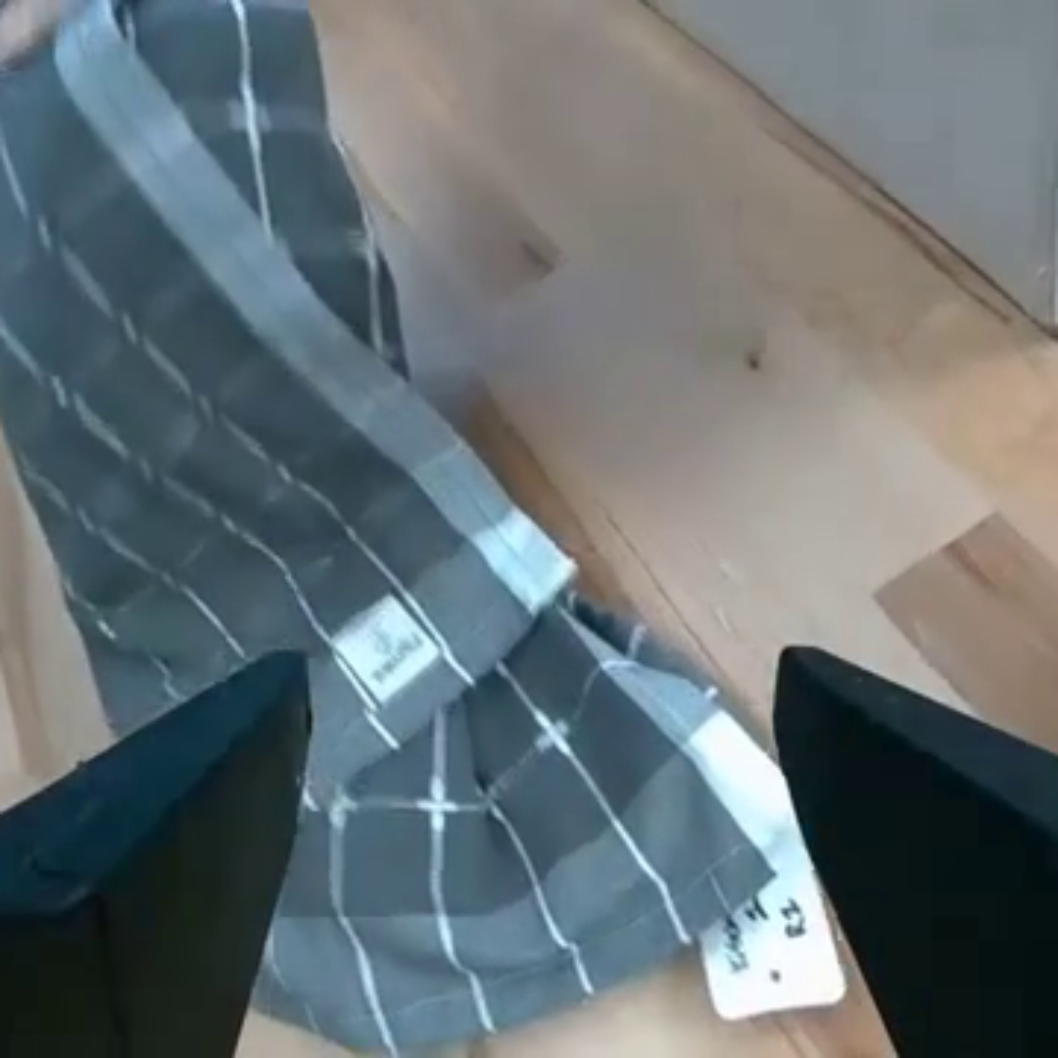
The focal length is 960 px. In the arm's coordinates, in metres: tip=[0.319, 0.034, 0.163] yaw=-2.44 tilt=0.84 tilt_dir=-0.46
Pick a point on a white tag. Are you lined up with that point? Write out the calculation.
White tag: pixel (771, 947)
Where the gripper would land if it went straight down: (750, 820)
Offset right in the image ≈ -0.002 m
Offset up in the image ≈ -0.030 m
Image right, in the arm's axes = (cos(yaw), sin(yaw)) = (cos(-2.44), sin(-2.44)) = (-0.764, -0.645)
Image up, in the arm's axes = (-sin(yaw), cos(yaw)) = (0.645, -0.764)
Move = offset right · image right + offset up · image up = -0.002 · (-0.764, -0.645) + (-0.030) · (0.645, -0.764) = (-0.018, 0.024) m
Target = tip + move = (0.319, 0.034) + (-0.018, 0.024) = (0.301, 0.058) m
Length of the move = √((-0.018)² + 0.024²) = 0.030 m
Lined up (within 0.02 m)? 0.030 ≥ 0.02, so no
